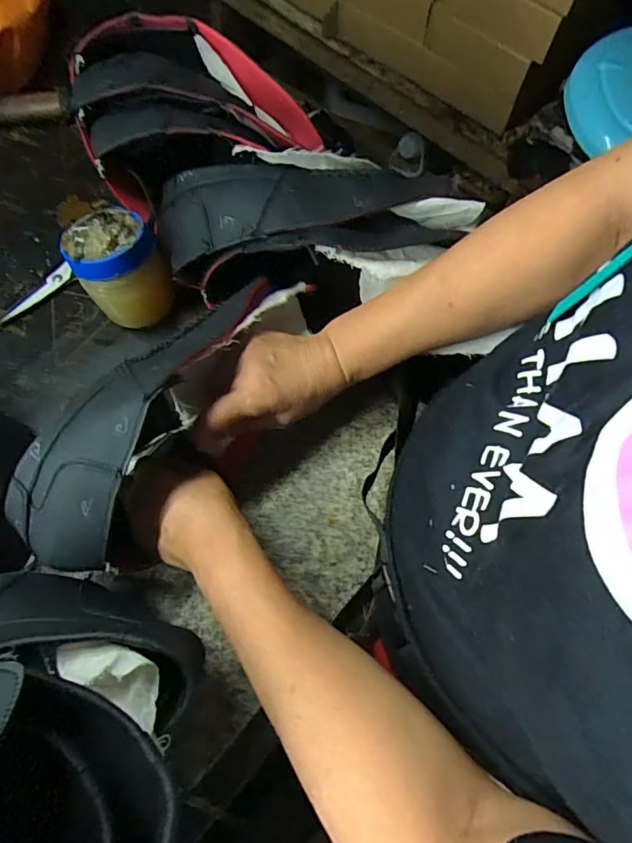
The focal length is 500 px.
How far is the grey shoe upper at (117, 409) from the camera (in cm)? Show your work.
Endpoints: (261, 279), (50, 569)
Real span ≈ 26.9 cm
Span in pixels = √((261 − 50)² + (569 − 279)²) = 359 px
Depth = focal length × real span / span in pixels = 500 × 26.9 / 359 = 37.5 cm
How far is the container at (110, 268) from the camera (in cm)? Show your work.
Endpoints: (86, 214), (159, 322)
Real span ≈ 12.3 cm
Span in pixels = √((159 − 86)² + (322 − 214)²) = 130 px
Depth = focal length × real span / span in pixels = 500 × 12.3 / 130 = 47.3 cm
